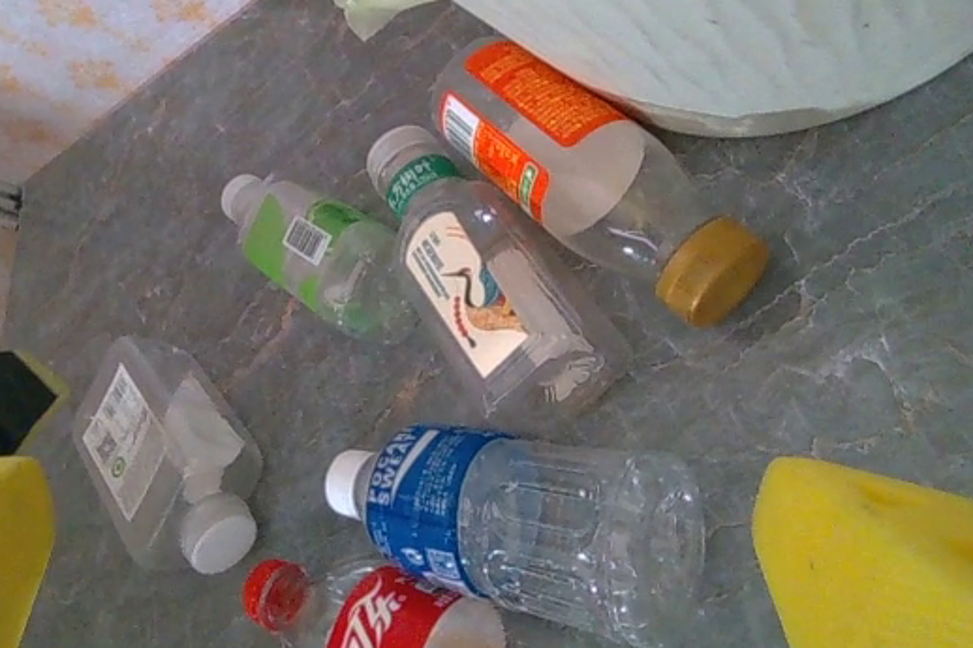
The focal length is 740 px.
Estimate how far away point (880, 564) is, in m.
0.071
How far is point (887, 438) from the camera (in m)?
0.243
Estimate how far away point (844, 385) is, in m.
0.255
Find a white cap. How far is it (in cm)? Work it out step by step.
Position in the image: (218, 530)
Edge pixels: (184, 555), (248, 512)
Span in the image = √((248 - 184)² + (555 - 512)²) = 77 px
True span ≈ 4.3 cm
Depth = focal length · true span / span in the image = 740 · 4.3 / 77 = 41.3 cm
